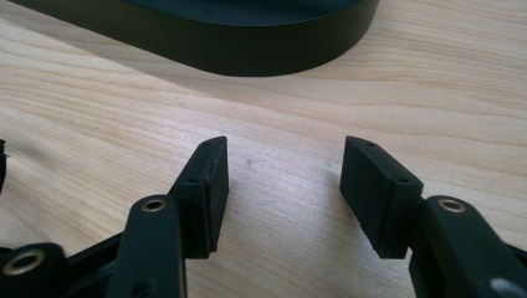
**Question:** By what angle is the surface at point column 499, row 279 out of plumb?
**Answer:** 52 degrees.

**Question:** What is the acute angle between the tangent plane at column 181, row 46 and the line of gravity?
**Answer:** 1 degree.

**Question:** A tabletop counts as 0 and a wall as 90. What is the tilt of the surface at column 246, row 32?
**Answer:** 90 degrees.

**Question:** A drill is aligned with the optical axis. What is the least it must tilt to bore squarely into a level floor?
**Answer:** 29 degrees.

